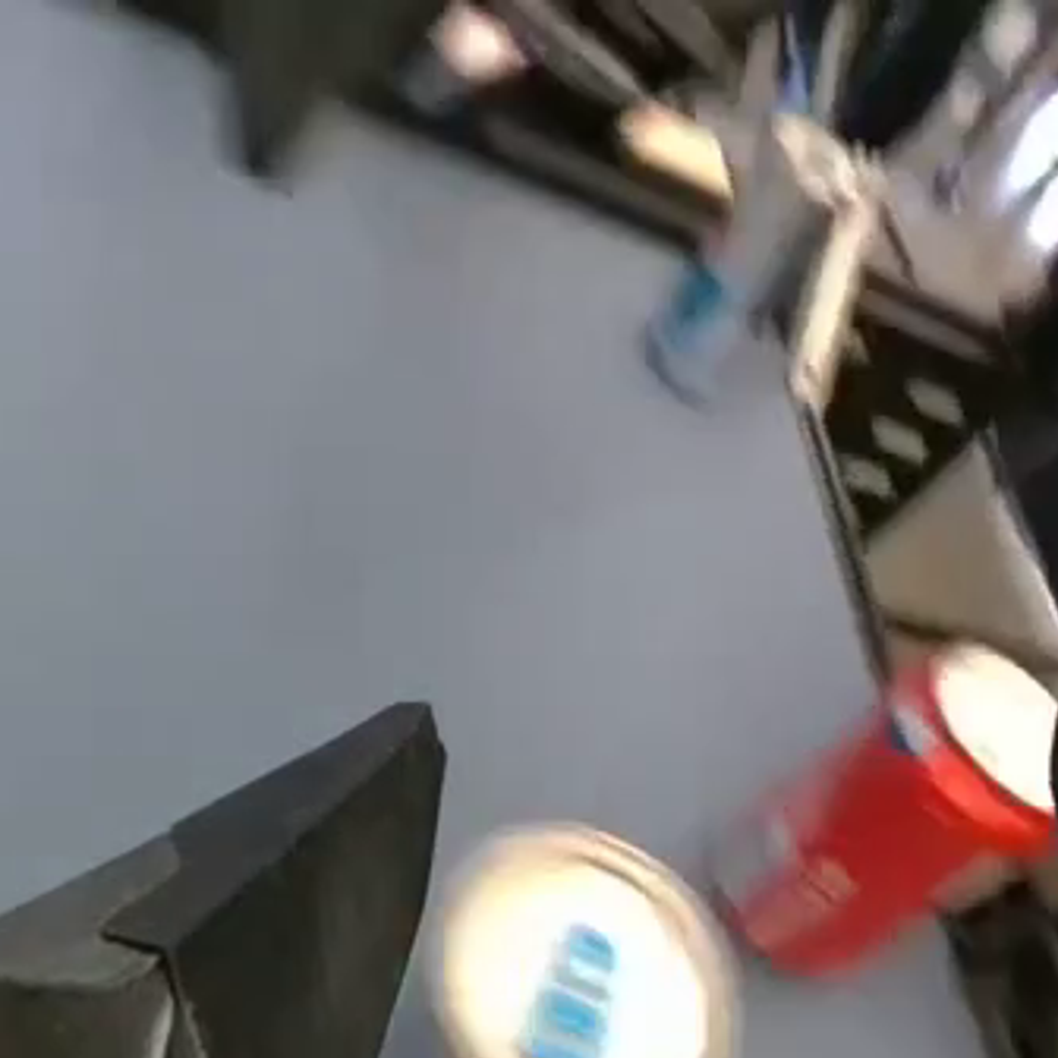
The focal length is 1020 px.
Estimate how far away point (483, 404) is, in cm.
47.8
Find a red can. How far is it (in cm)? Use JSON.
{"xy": [892, 832], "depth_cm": 30.3}
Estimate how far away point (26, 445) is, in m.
0.341
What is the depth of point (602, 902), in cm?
19.1
